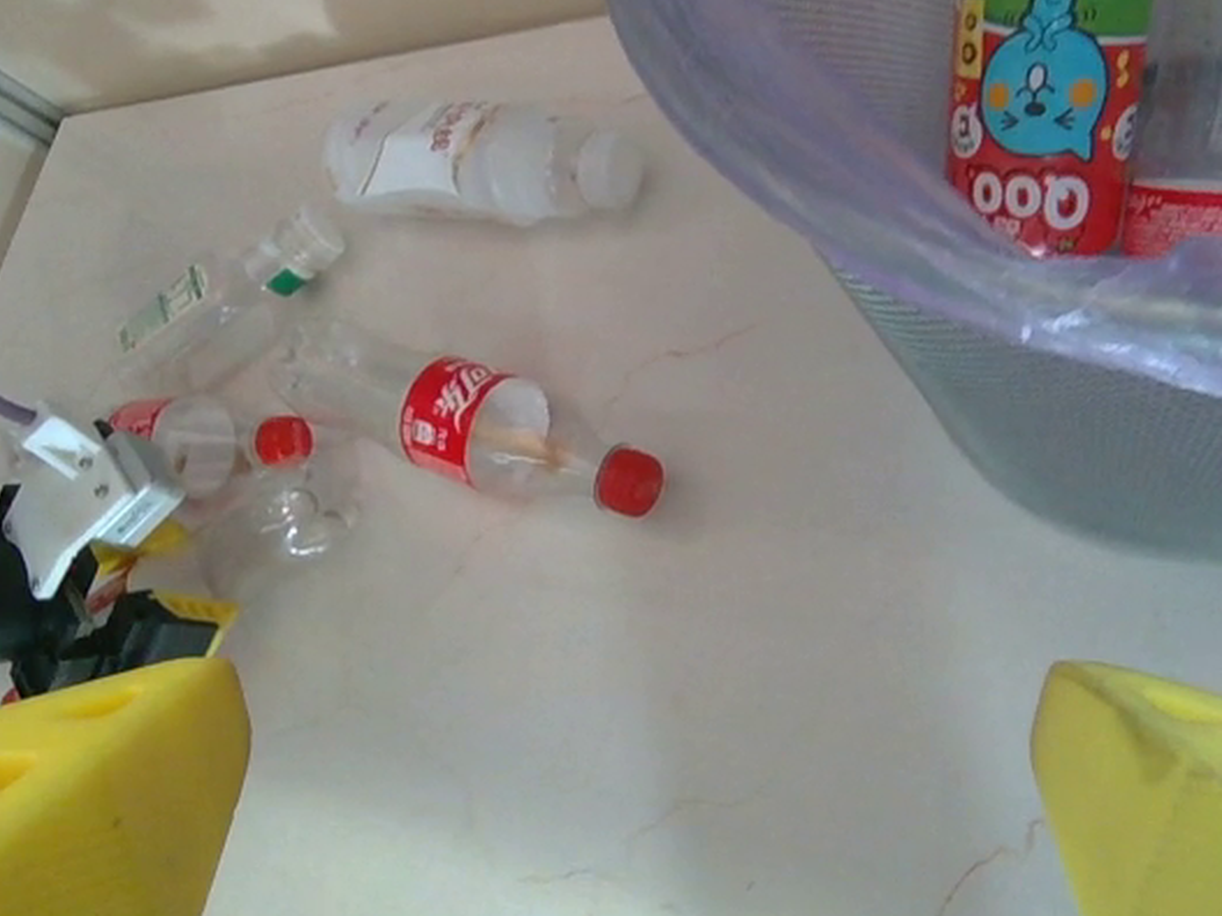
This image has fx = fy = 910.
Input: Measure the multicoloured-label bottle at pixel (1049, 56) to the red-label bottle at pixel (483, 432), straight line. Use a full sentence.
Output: Going straight from the multicoloured-label bottle at pixel (1049, 56) to the red-label bottle at pixel (483, 432) covers 27.7 cm.
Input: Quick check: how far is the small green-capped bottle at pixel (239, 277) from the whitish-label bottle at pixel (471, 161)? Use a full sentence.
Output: distance from the small green-capped bottle at pixel (239, 277) to the whitish-label bottle at pixel (471, 161) is roughly 18.2 cm
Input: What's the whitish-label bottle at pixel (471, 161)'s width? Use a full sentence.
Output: Width-wise, the whitish-label bottle at pixel (471, 161) comes in at 6.3 cm.
